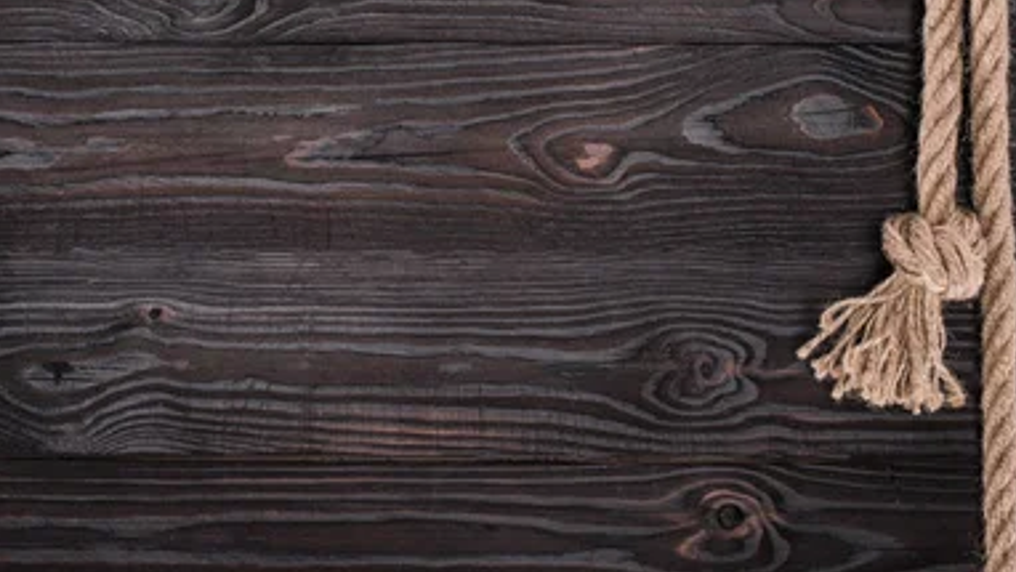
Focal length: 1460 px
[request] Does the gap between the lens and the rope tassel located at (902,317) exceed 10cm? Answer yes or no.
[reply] yes
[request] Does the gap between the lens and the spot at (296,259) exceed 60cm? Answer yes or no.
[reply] no
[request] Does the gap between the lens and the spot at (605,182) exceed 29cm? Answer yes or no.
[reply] yes
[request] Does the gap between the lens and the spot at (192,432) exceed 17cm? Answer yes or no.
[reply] yes
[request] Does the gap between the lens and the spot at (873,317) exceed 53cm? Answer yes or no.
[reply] no
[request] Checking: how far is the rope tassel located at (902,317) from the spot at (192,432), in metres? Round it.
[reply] 0.18
